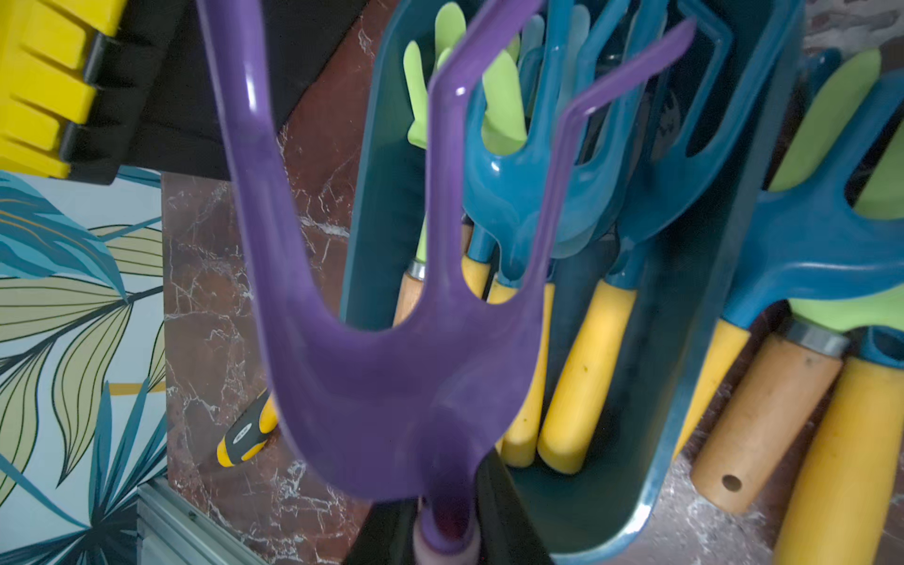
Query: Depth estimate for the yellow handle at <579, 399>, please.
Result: 16.3 cm
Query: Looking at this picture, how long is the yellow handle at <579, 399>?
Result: 9.8 cm
